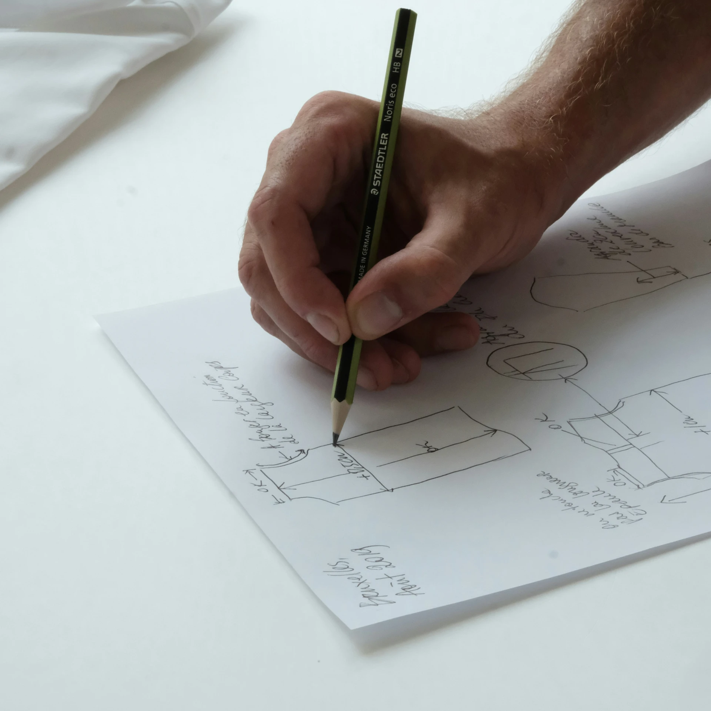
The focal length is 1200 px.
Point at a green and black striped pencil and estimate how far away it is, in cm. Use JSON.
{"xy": [373, 203], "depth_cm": 44.8}
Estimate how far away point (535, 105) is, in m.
0.507
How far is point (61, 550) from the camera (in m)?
0.384
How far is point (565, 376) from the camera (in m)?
0.443
